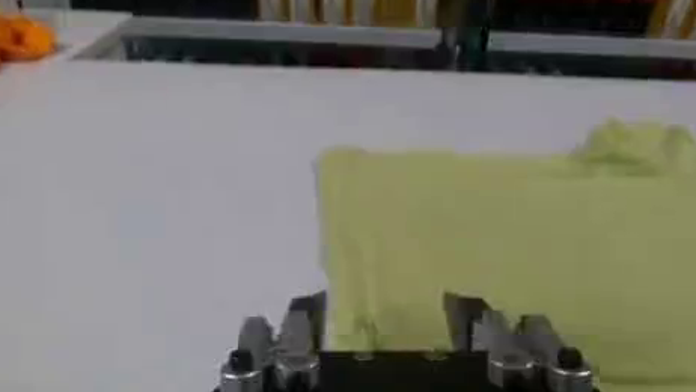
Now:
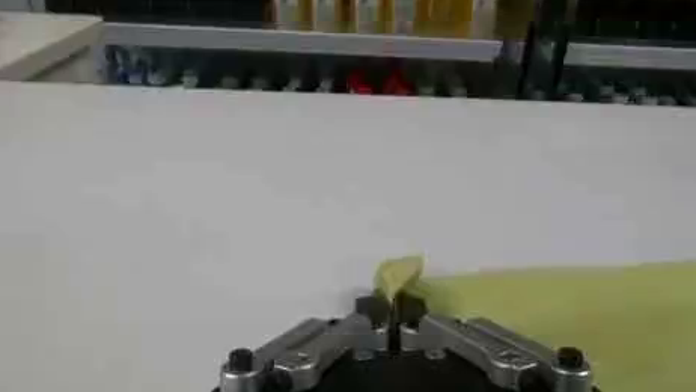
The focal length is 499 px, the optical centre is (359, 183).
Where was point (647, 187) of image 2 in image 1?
[491, 117]
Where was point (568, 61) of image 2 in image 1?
[491, 47]
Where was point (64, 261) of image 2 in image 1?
[175, 146]
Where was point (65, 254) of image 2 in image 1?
[175, 144]
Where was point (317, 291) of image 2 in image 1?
[304, 157]
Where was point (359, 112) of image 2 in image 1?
[326, 78]
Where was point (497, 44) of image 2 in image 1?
[438, 34]
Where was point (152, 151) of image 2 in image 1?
[203, 99]
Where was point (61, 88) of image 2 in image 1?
[129, 64]
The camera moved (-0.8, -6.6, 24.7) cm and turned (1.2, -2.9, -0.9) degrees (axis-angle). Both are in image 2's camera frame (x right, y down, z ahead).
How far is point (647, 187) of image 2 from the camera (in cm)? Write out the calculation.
Match in image 1: (491, 117)
Lens distortion: small
With the camera's turn undone = (491, 117) rotated by (-1.2, 2.9, 0.9) degrees = (519, 129)
Shift in x = 519 − 647 = -128 px
Pixels from centre = 519 − 359 = 160 px
Depth = (focal length × move right − pixels from centre × move ahead) ÷ shift = (499 × (-0.8) − 160 × 24.7) ÷ (-128) = (-399.2 − 3952) ÷ (-128) = -4351.2 ÷ (-128) = 34.0 cm
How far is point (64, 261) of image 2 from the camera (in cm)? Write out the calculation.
Match in image 1: (175, 146)
Lens distortion: small
With the camera's turn undone = (175, 146) rotated by (-1.2, 2.9, 0.9) degrees = (204, 154)
Shift in x = 204 − 64 = 140 px
Pixels from centre = 204 − 359 = -155 px
Depth = (focal length × move right − pixels from centre × move ahead) ÷ shift = (499 × (-0.8) − (-155) × 24.7) ÷ 140 = (-399.2 − (-3828.5)) ÷ 140 = 3429.3 ÷ 140 = 24.5 cm
